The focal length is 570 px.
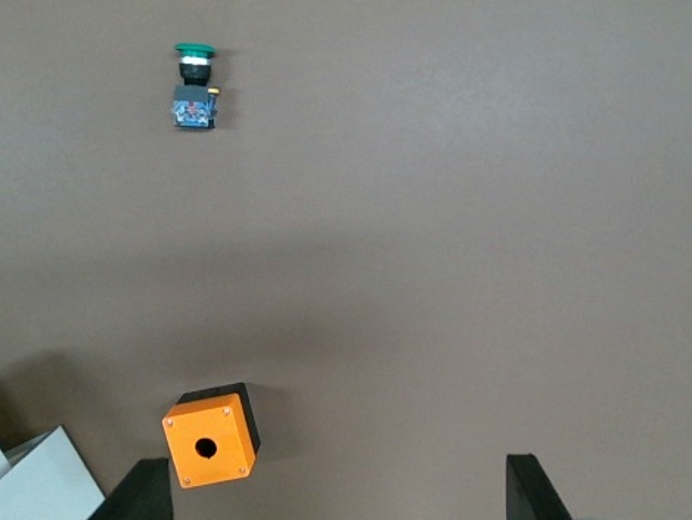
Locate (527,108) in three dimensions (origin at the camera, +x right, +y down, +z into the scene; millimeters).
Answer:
(182, -152, 563)

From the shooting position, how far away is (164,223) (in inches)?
23.85

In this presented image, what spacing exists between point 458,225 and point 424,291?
0.079m

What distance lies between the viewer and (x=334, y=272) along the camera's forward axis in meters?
0.605

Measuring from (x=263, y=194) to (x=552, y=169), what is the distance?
29.8 centimetres

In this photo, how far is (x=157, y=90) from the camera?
1.908 feet

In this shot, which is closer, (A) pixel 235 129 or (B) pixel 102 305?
(A) pixel 235 129

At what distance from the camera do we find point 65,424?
65.3cm

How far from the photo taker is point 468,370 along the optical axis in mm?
616

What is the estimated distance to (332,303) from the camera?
0.611 m

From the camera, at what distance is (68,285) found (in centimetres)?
62.4

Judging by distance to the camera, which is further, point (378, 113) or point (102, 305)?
point (102, 305)

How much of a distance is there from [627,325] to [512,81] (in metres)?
0.286

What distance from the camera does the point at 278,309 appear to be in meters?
0.616

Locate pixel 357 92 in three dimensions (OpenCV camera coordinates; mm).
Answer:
(12, -167, 570)

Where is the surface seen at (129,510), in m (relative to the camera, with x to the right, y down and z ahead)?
(-0.048, 0.055, 0.128)

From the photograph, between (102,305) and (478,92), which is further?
(102,305)

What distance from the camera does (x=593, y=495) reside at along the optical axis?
63.3 cm

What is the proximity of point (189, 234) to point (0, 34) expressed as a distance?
0.267m

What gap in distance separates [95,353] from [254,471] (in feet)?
0.720

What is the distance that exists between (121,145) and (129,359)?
9.04 inches
